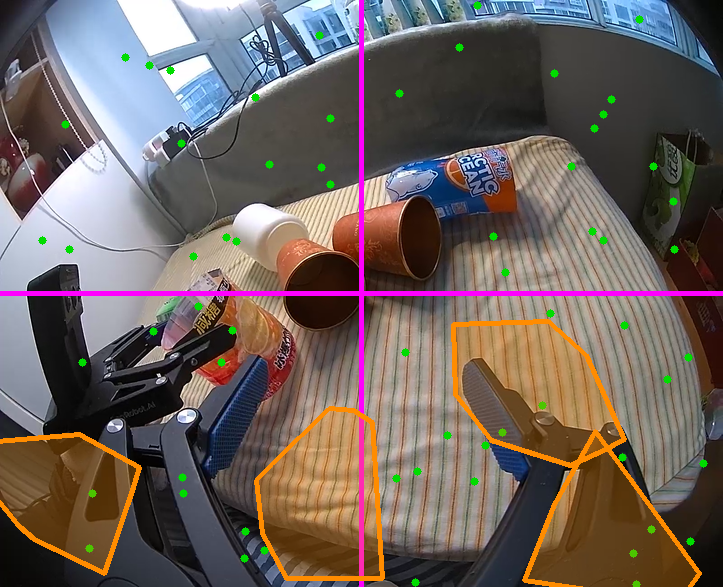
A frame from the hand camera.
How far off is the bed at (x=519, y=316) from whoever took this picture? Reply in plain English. It's about 7.1 inches away.
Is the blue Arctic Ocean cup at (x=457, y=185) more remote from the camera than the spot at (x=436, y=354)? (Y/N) Y
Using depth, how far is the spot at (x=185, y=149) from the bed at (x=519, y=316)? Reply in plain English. approx 24.1 inches
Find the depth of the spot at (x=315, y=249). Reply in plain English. 8.8 inches.
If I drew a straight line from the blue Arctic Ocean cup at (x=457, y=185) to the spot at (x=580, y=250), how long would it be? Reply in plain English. My estimate is 5.0 inches.
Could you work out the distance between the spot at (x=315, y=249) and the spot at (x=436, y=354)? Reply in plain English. ~4.9 inches
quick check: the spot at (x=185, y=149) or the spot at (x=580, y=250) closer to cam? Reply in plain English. The spot at (x=580, y=250) is the nearer one.
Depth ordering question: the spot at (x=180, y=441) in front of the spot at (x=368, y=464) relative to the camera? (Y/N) Y
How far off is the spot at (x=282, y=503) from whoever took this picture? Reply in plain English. Estimated at 6.2 inches.
